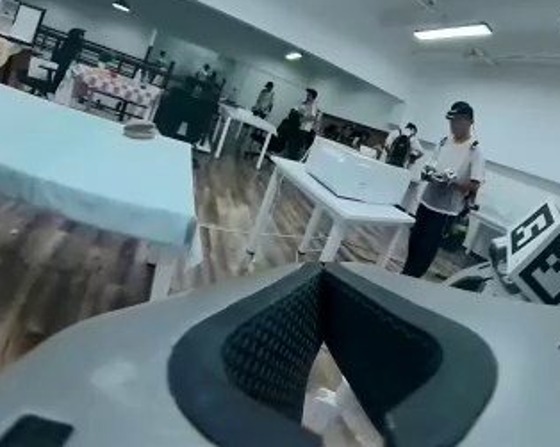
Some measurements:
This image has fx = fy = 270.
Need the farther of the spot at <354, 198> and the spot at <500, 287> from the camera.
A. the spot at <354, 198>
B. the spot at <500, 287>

A

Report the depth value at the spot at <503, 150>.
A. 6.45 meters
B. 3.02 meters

B

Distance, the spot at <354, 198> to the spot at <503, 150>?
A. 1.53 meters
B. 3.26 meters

B

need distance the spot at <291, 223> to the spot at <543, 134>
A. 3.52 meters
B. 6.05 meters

A

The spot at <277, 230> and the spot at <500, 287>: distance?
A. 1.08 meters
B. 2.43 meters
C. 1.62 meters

B

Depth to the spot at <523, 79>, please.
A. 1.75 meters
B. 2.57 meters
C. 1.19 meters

B

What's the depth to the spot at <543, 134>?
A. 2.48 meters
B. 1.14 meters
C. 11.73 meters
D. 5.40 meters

A

